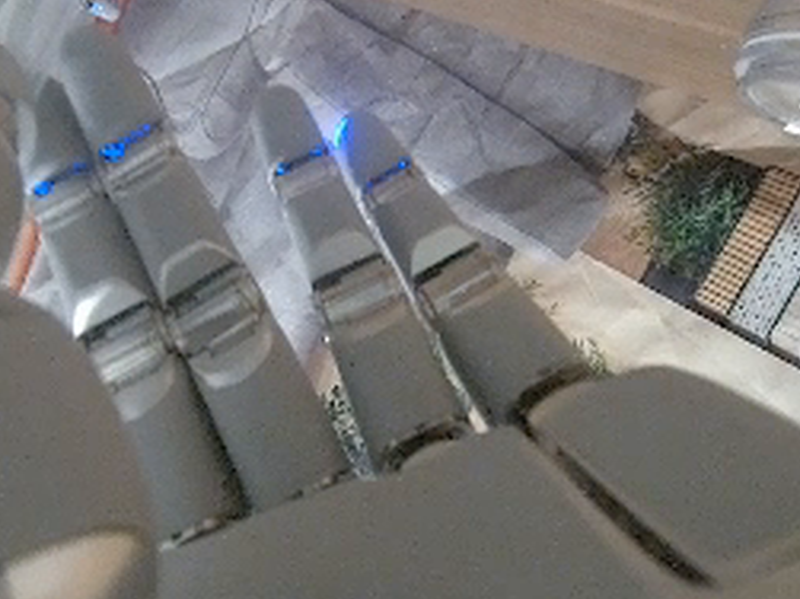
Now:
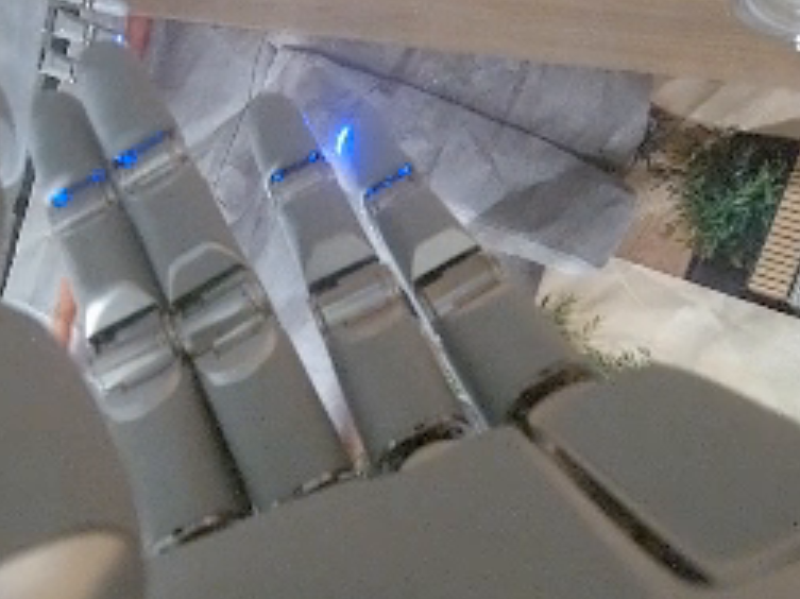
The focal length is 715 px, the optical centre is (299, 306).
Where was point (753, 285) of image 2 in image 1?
[700, 297]
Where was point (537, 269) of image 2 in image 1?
[506, 250]
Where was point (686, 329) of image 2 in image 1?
[634, 328]
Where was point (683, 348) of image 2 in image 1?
[629, 346]
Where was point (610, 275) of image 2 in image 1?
[572, 267]
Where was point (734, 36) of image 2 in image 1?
[724, 66]
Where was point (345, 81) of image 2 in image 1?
[345, 30]
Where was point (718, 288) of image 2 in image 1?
[668, 295]
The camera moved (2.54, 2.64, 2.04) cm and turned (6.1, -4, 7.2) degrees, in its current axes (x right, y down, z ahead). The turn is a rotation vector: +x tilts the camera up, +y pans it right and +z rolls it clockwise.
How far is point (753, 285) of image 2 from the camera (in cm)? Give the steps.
In image 1: (700, 297)
Lens distortion: small
Corrected for the turn = (700, 297) rotated by (-6.1, 4, -7.2) degrees = (769, 319)
Parallax in y = 319 - 285 = 34 px
Pixels from centre = 319 - 306 = 13 px
Depth = (focal length × move down - pixels from centre × move ahead) / parallax = (715 × 2.64 - 13 × 2.04) / 34 = (1887.6 - 26.52) / 34 = 1861.08 / 34 = 54.7 cm
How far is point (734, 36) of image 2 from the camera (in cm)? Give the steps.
In image 1: (724, 66)
Lens distortion: small, but non-square pixels can throw off triangulation
Estimated depth ≈ 49.4 cm
